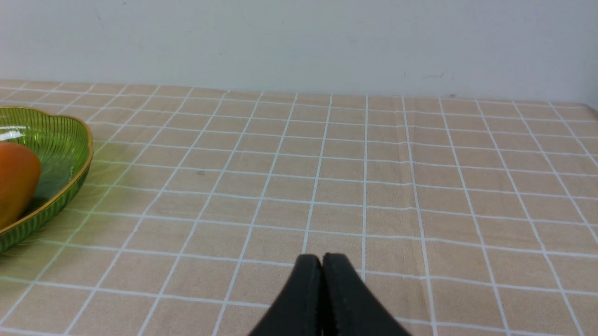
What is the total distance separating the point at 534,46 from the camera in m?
0.526

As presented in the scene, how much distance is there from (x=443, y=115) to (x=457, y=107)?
0.031 metres

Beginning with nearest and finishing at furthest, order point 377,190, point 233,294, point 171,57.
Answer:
point 233,294
point 377,190
point 171,57

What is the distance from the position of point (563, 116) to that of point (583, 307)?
307 millimetres

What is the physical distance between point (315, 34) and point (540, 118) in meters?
0.299

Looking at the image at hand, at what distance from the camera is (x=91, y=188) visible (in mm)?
396

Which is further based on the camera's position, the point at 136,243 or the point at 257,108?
the point at 257,108

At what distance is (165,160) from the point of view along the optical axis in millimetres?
436

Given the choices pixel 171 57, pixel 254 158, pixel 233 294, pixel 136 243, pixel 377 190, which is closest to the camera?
pixel 233 294

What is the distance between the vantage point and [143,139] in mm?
471

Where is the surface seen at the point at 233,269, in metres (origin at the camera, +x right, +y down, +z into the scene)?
(-0.056, 0.071, 0.321)

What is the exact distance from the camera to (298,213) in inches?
14.70

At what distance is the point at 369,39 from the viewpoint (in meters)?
0.540

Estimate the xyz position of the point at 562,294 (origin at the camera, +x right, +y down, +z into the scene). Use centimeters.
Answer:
(18.6, 8.7, 31.0)

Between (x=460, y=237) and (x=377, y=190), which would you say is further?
(x=377, y=190)

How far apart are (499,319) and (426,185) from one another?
5.87 inches

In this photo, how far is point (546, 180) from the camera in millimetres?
421

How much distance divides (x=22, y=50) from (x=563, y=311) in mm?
706

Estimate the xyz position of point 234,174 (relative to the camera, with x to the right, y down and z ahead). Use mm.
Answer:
(-73, -1, 419)

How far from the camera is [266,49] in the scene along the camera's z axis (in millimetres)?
561

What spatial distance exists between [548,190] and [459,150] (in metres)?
0.095

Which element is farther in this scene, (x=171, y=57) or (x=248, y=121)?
(x=171, y=57)

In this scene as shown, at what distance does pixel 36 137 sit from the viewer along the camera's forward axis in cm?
43.7
